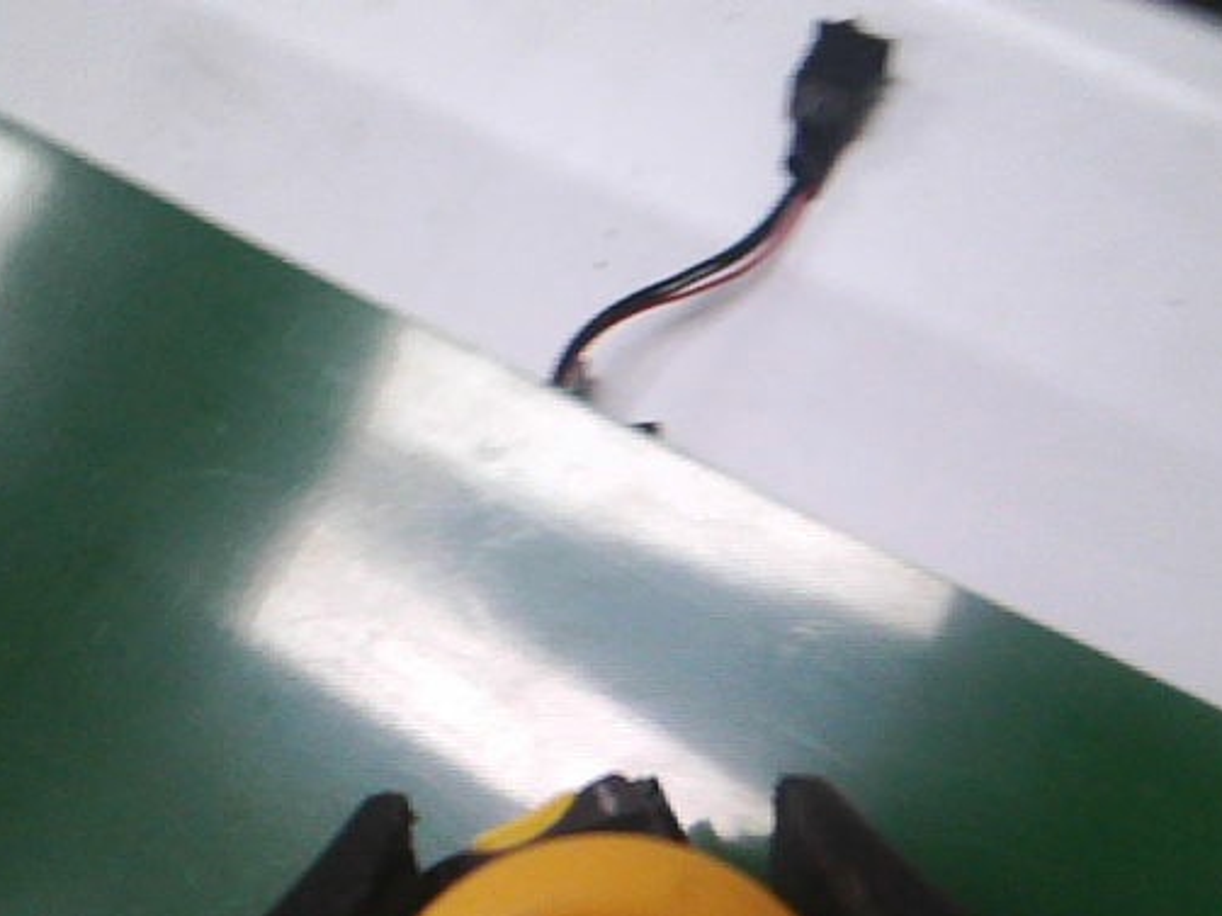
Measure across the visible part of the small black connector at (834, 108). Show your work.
Physical span ≈ 1.9 cm
Opposite edges: (792, 88), (862, 121)
Span in pixels = sqrt((862 - 792)^2 + (121 - 88)^2) = 77 px
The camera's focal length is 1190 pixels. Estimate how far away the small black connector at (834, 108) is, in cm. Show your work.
Depth = focal length * physical span / span in pixels = 1190 * 1.9 / 77 = 29.4 cm
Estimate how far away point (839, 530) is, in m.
0.212
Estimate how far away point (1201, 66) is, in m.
0.301
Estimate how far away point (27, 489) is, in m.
0.236
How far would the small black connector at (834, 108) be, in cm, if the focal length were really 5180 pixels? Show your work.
Depth = focal length * physical span / span in pixels = 5180 * 1.9 / 77 = 127.8 cm
